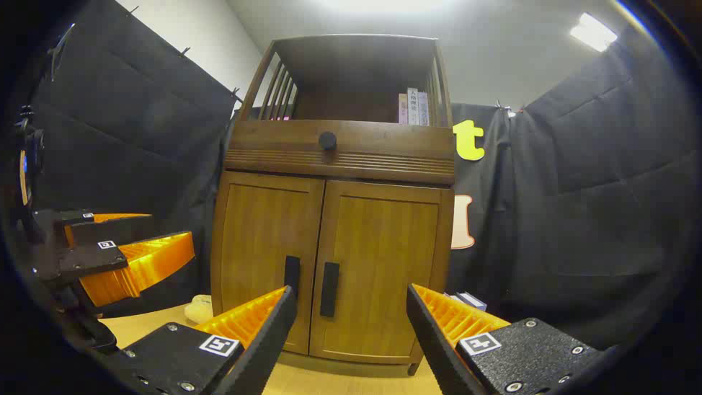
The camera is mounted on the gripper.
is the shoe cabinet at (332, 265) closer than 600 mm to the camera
yes

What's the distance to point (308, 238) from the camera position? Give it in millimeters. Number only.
463

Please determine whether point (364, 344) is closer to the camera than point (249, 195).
yes

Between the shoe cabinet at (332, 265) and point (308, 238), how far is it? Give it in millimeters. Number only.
81

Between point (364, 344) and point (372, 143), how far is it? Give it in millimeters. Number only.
501

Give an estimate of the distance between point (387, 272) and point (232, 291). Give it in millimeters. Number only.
367

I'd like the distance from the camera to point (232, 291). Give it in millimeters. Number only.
460

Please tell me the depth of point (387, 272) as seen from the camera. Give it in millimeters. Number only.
433

